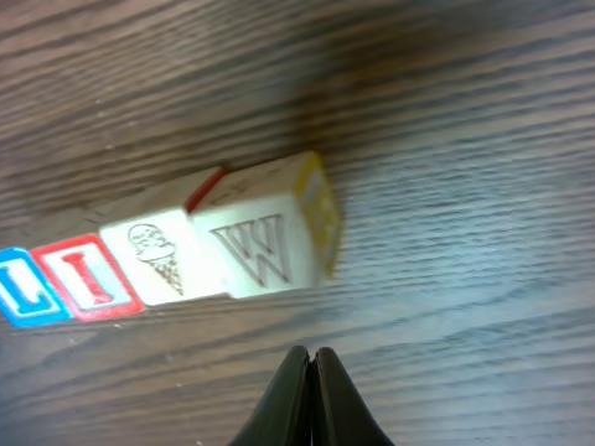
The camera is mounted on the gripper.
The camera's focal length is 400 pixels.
Best lateral move for the gripper to clear the blue-faced block @ x=6, y=273: right.
To bring the red-faced block @ x=74, y=260 to the horizontal middle of the image, push it to the right.
Gripper direction (vertical, image) to get closer to the red-faced block @ x=74, y=260: up.
